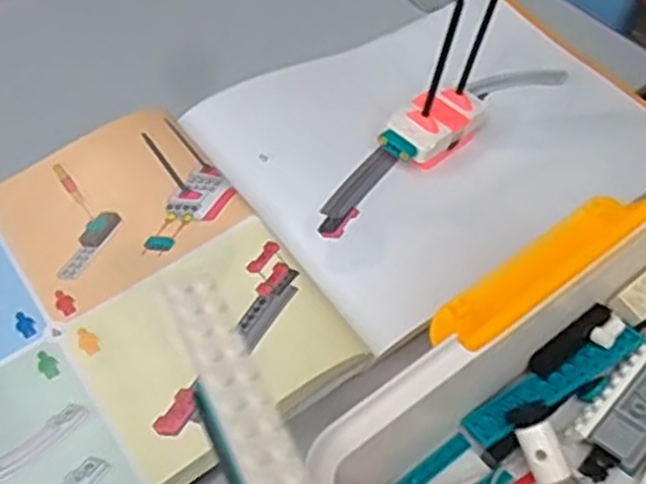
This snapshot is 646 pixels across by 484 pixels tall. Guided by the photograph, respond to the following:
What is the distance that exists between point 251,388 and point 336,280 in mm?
183

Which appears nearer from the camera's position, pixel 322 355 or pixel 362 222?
pixel 322 355

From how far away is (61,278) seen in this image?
0.374 meters

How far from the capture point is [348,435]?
269 mm

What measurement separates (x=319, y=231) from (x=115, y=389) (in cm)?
13.2

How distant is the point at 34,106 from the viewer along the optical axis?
58.9cm

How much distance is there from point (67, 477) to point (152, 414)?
0.142 ft

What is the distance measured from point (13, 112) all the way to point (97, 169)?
0.225 meters

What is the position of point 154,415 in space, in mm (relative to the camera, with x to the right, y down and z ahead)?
(-74, 76, 334)

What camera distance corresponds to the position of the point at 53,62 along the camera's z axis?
22.75 inches

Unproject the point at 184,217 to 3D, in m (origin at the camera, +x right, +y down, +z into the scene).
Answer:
(-0.071, -0.013, 0.394)

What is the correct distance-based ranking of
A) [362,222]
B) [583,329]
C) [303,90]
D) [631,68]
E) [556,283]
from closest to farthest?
[556,283] < [583,329] < [362,222] < [303,90] < [631,68]

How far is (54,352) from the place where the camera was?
0.353 metres

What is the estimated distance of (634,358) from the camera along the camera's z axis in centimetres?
36.1

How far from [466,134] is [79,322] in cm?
24.6

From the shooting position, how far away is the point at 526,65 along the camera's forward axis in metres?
0.510

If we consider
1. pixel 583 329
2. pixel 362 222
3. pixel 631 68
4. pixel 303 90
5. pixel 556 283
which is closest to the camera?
pixel 556 283

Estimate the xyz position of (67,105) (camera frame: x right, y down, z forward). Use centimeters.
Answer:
(-20.1, -10.7, 60.2)

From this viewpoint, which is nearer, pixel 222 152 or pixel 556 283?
pixel 556 283

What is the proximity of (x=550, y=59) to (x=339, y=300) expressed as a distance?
24.4cm

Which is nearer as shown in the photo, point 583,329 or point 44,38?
point 583,329

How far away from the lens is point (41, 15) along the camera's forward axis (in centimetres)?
55.3

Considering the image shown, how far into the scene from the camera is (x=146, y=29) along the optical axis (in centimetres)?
60.2
